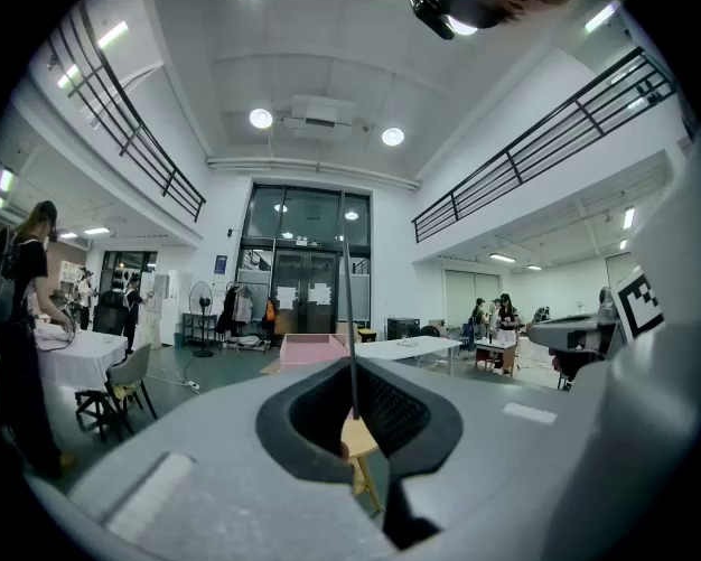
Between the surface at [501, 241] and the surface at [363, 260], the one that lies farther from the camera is the surface at [363, 260].
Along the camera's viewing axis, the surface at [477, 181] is 2.59 metres out.
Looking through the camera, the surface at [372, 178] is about 4.44 metres away.
